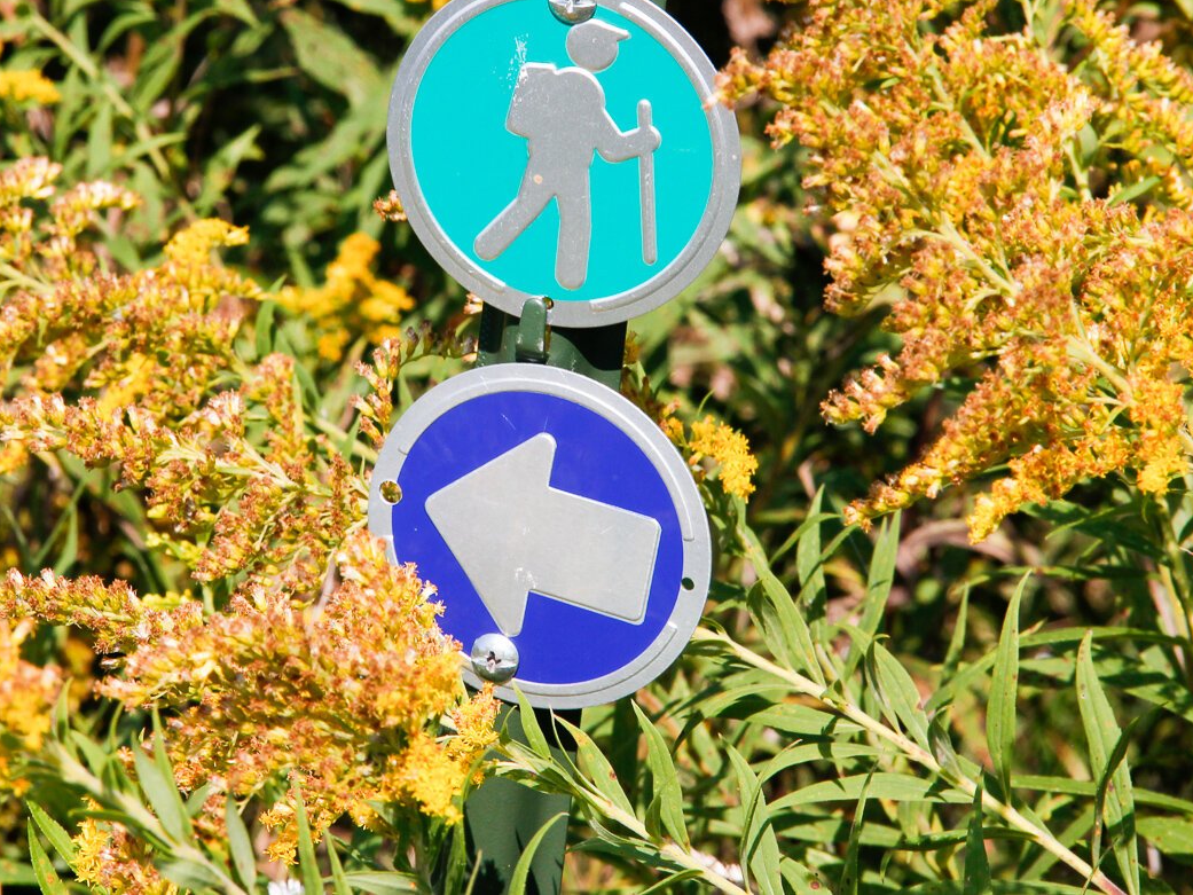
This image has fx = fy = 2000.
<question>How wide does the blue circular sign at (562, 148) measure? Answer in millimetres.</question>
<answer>104 millimetres</answer>
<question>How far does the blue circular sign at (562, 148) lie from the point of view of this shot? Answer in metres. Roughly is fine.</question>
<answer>0.57 metres</answer>
